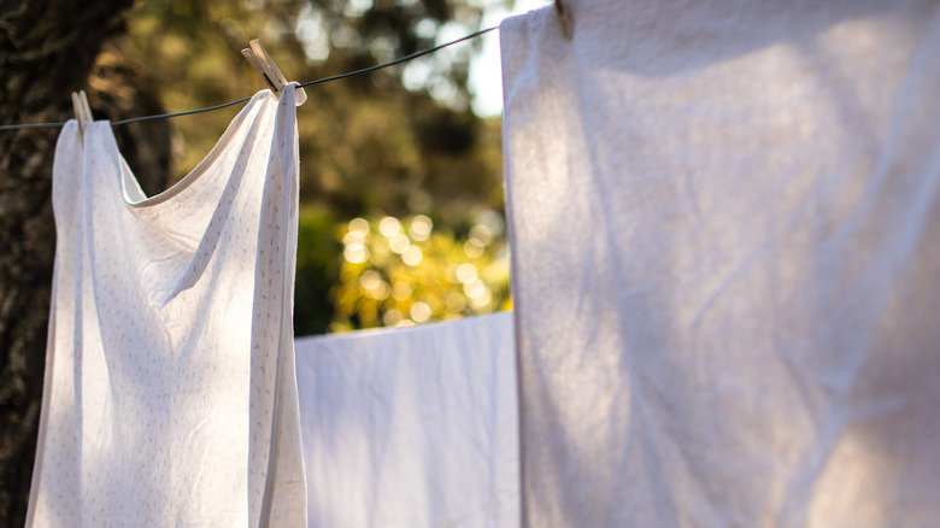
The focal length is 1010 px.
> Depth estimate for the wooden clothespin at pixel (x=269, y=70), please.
Around 86.5 centimeters.
